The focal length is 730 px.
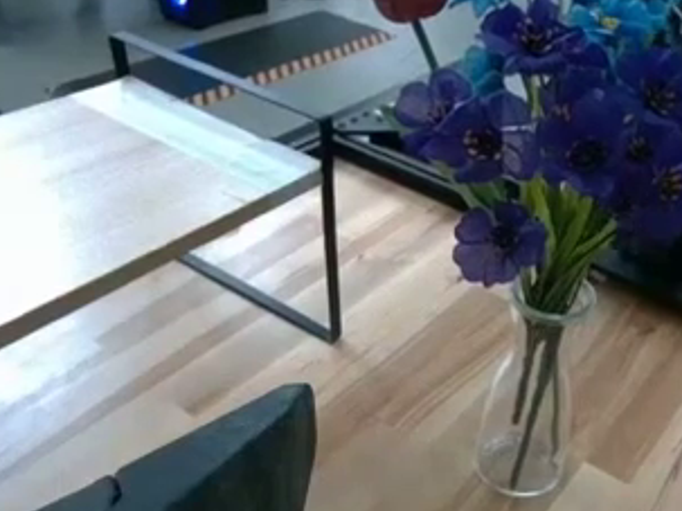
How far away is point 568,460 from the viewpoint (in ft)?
1.50

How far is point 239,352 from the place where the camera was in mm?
558

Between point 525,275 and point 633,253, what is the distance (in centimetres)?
31.5

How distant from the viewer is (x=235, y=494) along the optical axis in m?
0.08

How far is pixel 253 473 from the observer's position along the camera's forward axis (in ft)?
0.28

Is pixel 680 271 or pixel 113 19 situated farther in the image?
pixel 113 19

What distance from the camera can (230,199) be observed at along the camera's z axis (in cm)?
44.8

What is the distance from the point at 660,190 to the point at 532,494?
25.1 centimetres

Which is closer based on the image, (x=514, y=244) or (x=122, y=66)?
(x=514, y=244)

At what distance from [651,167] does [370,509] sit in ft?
0.91

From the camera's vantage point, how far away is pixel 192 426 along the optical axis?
1.641 ft

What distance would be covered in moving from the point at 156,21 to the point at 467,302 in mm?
3392

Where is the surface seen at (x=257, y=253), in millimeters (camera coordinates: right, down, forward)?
(-68, -1, 664)

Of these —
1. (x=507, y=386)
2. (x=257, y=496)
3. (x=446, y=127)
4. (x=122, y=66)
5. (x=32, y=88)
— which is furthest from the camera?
(x=32, y=88)

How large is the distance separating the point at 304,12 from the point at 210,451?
3.87 m

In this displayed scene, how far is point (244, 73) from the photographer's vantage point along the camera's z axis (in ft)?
10.28

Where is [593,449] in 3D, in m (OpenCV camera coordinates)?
(0.169, 0.131, 0.464)

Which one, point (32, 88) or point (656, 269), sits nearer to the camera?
point (656, 269)

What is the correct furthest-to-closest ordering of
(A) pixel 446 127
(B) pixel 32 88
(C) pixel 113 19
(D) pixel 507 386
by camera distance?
(C) pixel 113 19 → (B) pixel 32 88 → (D) pixel 507 386 → (A) pixel 446 127

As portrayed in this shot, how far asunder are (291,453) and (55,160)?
42.6cm

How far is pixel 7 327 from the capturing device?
1.177 feet

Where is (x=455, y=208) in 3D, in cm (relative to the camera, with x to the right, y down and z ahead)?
(11.5, -4.7, 72.4)

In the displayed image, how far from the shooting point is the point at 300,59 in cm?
326.0
